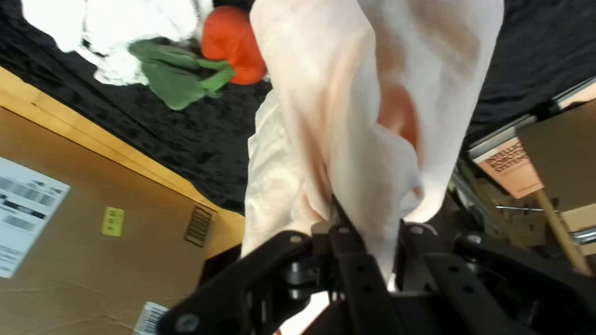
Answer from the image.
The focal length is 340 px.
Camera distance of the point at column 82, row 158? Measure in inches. 22.6in.
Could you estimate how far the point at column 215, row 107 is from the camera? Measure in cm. 50.0cm.
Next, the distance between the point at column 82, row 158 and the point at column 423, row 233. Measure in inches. 24.0in.
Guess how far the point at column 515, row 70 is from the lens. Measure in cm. 42.1cm.
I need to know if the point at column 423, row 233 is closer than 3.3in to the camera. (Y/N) N.
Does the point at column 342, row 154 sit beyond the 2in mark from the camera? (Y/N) Y.
